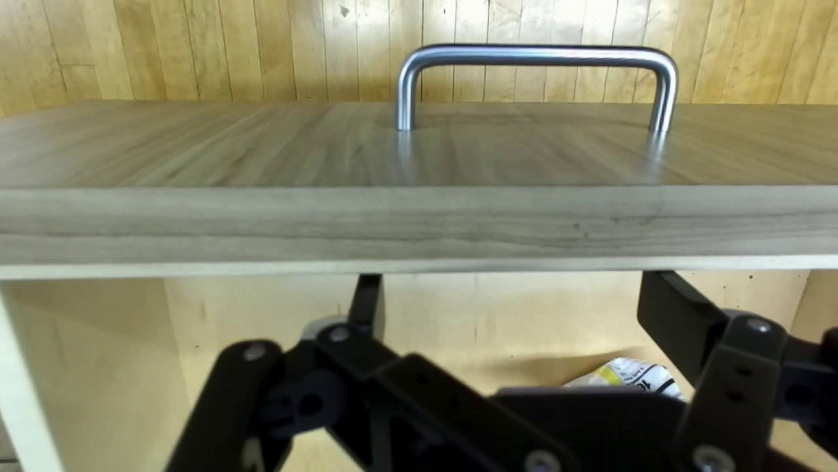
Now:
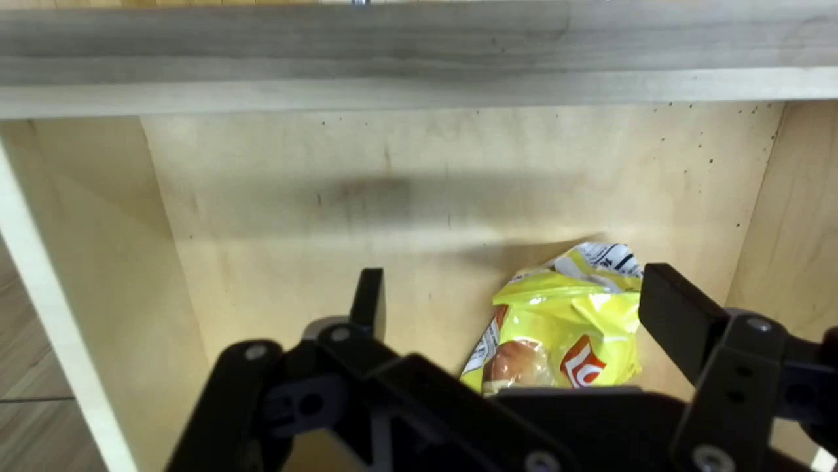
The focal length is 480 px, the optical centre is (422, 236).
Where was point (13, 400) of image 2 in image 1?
out of view
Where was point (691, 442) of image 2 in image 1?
on the gripper
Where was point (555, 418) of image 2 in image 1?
on the gripper
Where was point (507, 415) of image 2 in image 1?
on the gripper
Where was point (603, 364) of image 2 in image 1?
hidden
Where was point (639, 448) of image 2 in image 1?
on the gripper
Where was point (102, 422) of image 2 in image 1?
out of view
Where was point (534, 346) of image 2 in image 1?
hidden
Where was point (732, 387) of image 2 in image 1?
on the gripper
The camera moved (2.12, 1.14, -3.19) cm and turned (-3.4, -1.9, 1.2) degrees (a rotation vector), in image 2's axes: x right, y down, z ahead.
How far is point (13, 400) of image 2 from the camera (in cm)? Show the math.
Match in image 1: out of view, so can't triangulate
Estimated depth ≈ 36.7 cm
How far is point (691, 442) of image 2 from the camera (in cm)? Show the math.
Match in image 1: it moves with the camera, so can't triangulate
Estimated depth ≈ 7.4 cm
